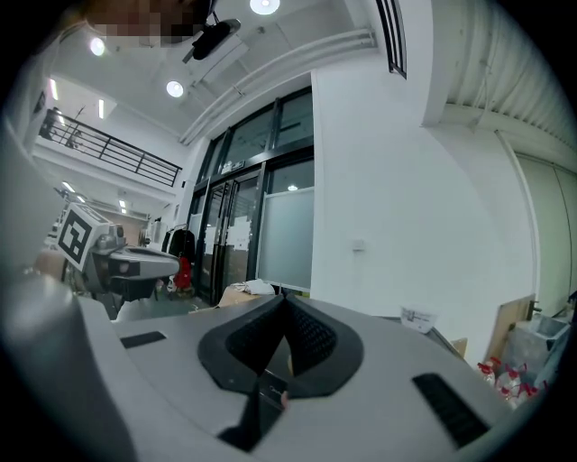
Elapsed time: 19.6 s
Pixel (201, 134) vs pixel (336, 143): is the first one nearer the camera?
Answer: no
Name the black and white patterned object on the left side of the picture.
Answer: a square fiducial marker
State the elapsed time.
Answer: 19.6 s
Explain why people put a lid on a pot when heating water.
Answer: A lid traps heat and steam, so the water boils faster.
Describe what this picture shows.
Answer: A fisheye view from a gripper looks across a grey surface toward a tall white room with dark-framed glass doors and an upper railing.
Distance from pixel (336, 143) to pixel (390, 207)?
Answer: 0.85 m
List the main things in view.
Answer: gripper, glass doors, white wall, ceiling lights, railing, patterned marker, plastic bags
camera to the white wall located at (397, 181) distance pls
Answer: 0.91 m
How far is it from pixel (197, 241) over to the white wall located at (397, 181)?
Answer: 3.40 m
